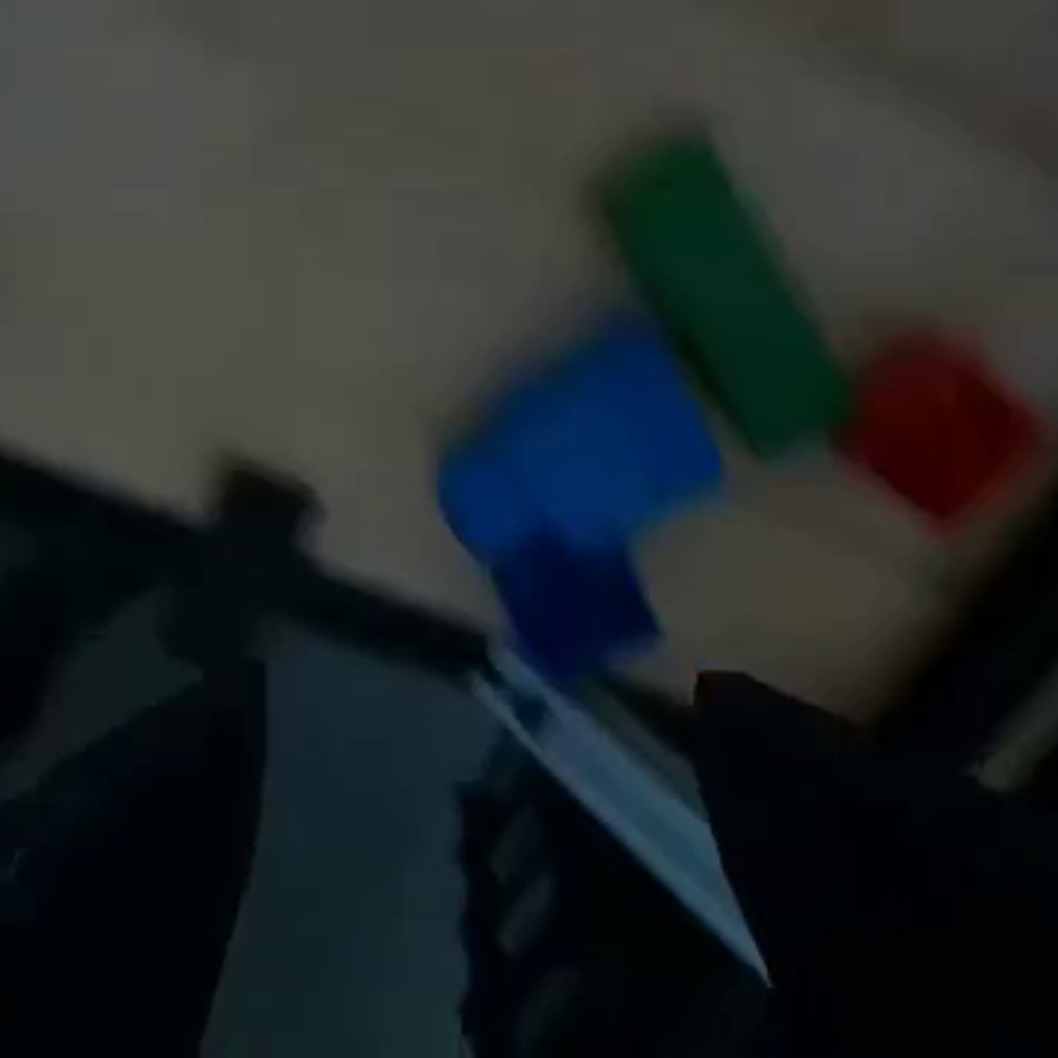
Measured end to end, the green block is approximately 7.4 centimetres.
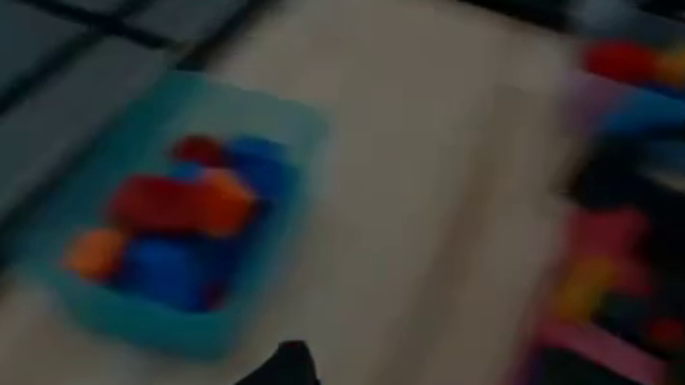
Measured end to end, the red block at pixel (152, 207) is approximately 5.6 centimetres.
